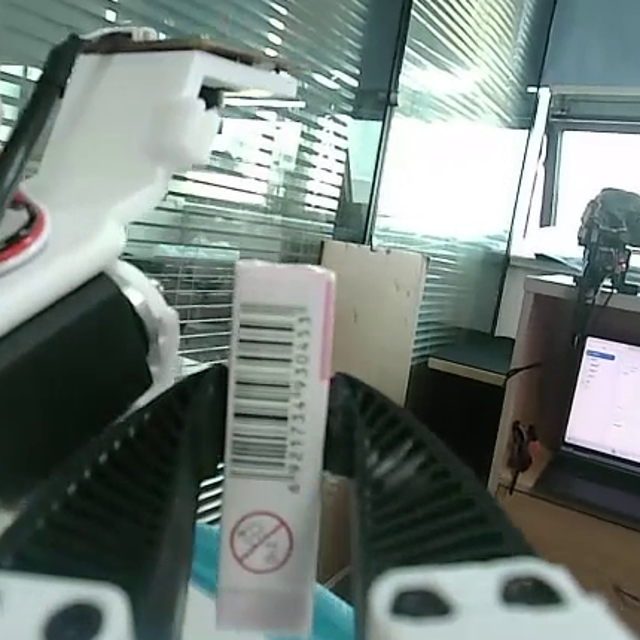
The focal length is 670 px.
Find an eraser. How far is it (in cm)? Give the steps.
Location: (282, 334)
Endpoints: (224, 444), (323, 452)
Apparent size = √((323 - 224)² + (452 - 444)²) = 99 px
True size ≈ 1.8 cm
Depth = focal length · true size / apparent size = 670 · 1.8 / 99 = 12.2 cm
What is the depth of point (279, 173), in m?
1.06
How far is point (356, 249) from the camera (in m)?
1.24
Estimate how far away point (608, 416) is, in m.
1.17
